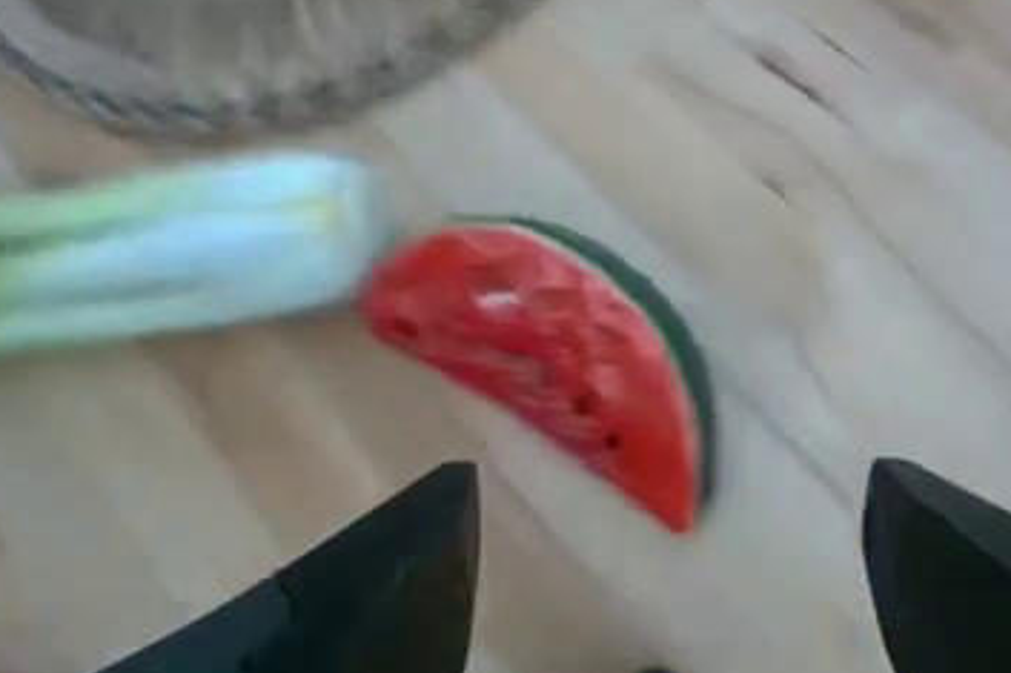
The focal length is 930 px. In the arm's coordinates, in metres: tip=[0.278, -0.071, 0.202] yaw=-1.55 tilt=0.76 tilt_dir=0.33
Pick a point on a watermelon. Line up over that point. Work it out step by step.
Watermelon: pixel (554, 368)
Spot straight below the gripper: (807, 616)
Offset right in the image ≈ -0.074 m
Offset up in the image ≈ 0.078 m
Image right, in the arm's axes = (cos(yaw), sin(yaw)) = (cos(-1.55), sin(-1.55)) = (0.021, -1.000)
Image up, in the arm's axes = (-sin(yaw), cos(yaw)) = (1.000, 0.021)
Move = offset right · image right + offset up · image up = -0.074 · (0.021, -1.000) + 0.078 · (1.000, 0.021) = (0.076, 0.076) m
New position = tip + move = (0.278, -0.071) + (0.076, 0.076) = (0.354, 0.005) m
Distance to move = √(0.076² + 0.076²) = 0.107 m
Lined up before the move (within 0.02 m)? 0.107 ≥ 0.02, so no
